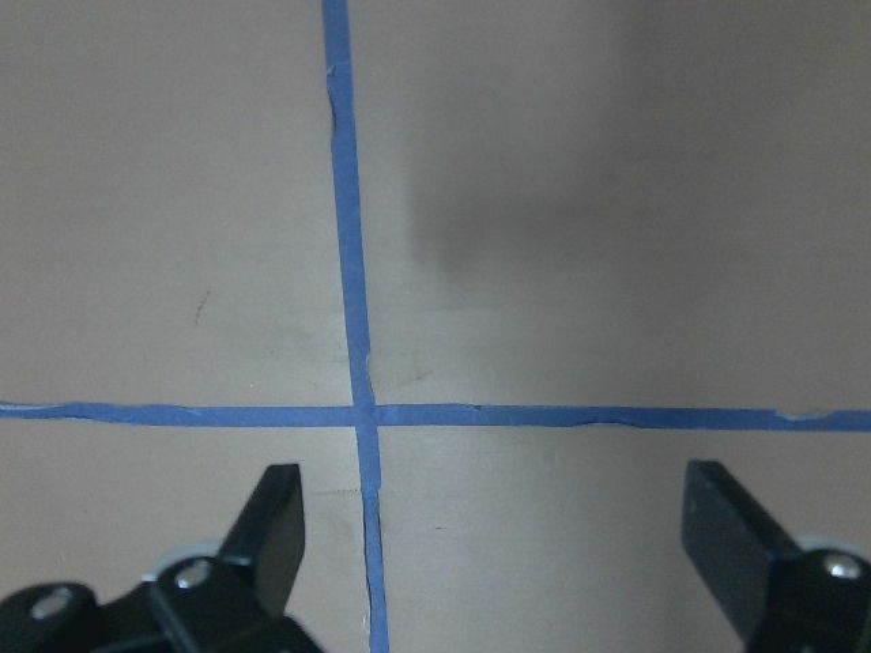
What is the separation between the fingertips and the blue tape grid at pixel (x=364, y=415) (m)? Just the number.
0.137
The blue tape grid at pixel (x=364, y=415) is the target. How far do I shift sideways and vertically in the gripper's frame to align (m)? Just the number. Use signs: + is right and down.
(-0.052, 0.029)
